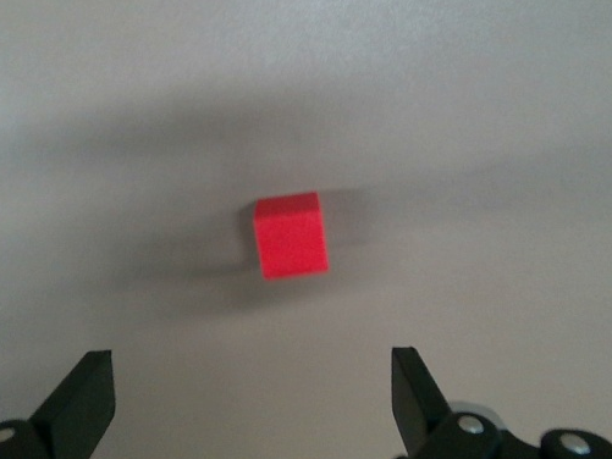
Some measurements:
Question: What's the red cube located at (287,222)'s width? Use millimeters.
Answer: 35 mm

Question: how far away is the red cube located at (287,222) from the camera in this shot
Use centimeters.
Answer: 24.5 cm

